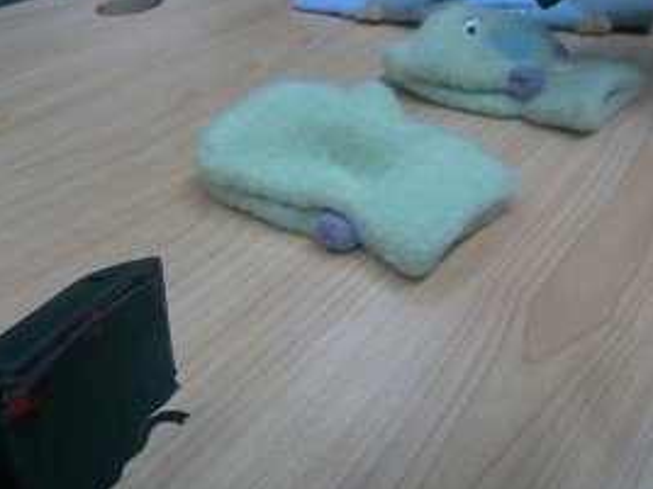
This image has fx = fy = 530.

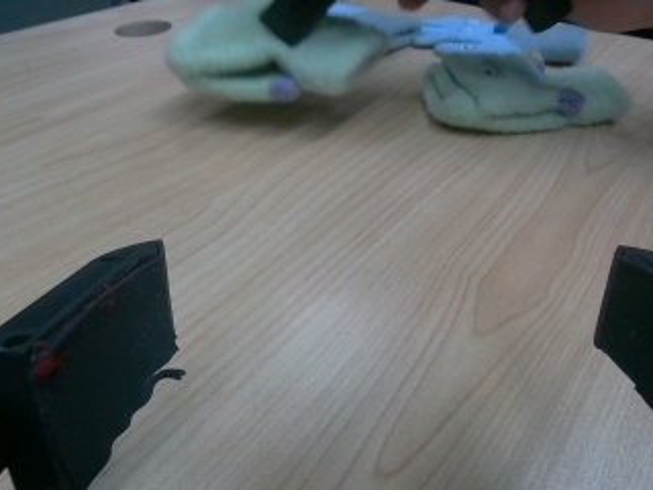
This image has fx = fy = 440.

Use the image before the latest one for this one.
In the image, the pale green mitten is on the right.
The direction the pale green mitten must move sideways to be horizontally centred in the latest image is left.
